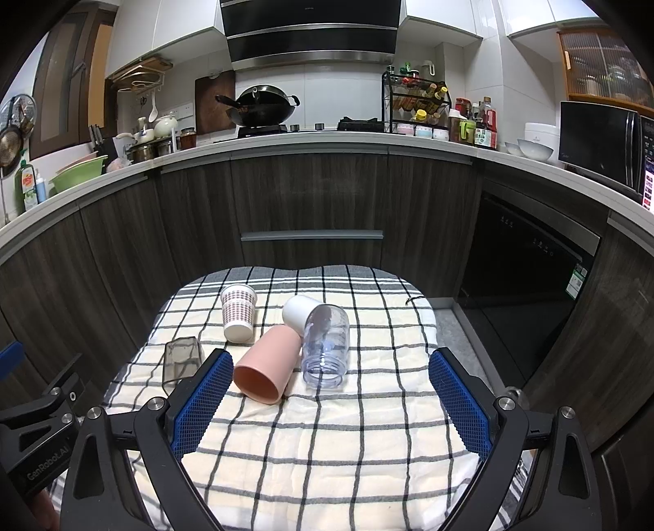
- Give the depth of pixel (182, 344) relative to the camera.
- 0.342 m
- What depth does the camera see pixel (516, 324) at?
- 0.670 m
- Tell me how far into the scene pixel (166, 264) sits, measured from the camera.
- 1.006 m
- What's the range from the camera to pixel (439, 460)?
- 0.233 m
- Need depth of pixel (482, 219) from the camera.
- 0.874 m
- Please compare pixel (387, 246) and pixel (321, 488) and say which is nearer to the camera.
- Pixel (321, 488)
